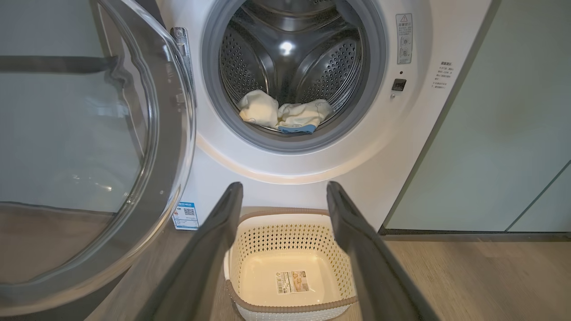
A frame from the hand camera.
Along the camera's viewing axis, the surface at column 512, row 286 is 0.602m out.
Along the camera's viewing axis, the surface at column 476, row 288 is 0.590m out.
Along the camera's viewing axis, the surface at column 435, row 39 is 0.347m out.
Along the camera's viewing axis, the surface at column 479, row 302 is 0.556m out.
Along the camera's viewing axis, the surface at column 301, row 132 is 0.545m out.
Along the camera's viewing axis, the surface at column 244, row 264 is 0.591m out.
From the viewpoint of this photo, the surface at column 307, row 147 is 0.499m away.
